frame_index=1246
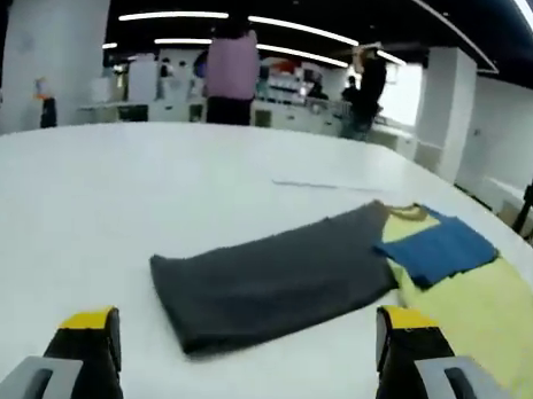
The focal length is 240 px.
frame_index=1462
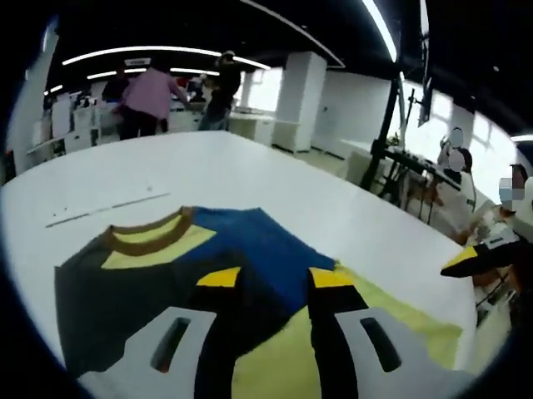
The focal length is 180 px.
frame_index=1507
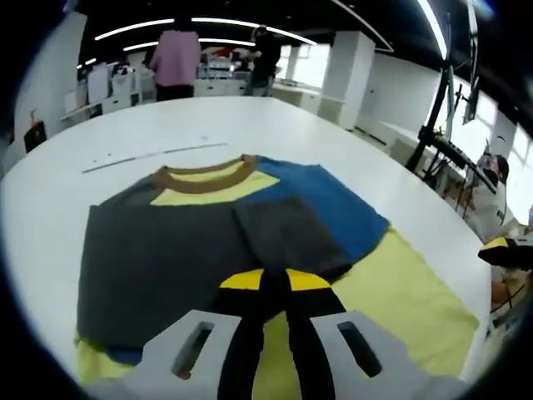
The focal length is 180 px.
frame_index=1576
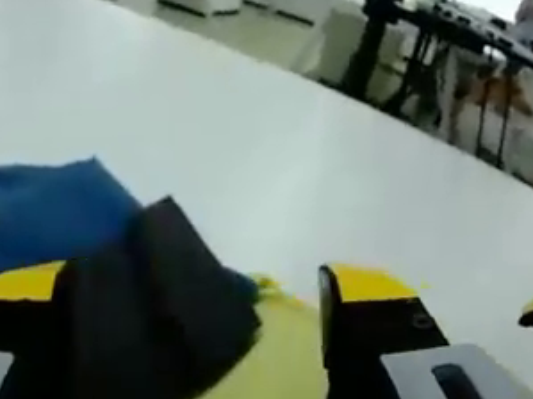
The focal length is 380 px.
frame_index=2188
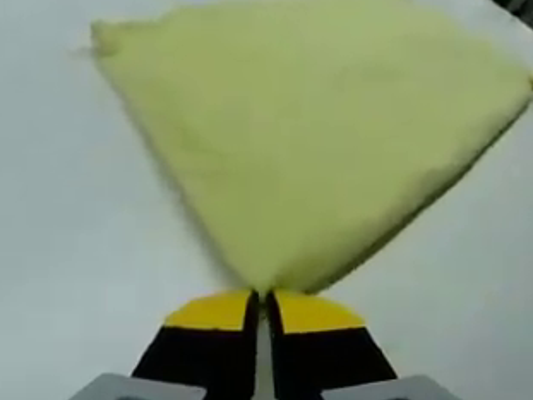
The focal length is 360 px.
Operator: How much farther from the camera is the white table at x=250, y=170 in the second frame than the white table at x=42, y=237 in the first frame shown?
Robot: 0.8 ft
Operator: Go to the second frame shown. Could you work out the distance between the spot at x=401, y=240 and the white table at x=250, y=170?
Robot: 1.3 ft
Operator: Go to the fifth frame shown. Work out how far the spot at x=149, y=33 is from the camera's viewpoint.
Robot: 0.7 ft
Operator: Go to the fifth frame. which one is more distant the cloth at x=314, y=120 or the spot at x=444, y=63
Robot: the spot at x=444, y=63
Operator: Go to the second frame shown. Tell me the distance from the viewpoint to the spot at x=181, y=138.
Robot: 2.1 ft
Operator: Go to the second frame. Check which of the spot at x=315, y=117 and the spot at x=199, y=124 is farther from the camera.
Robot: the spot at x=315, y=117
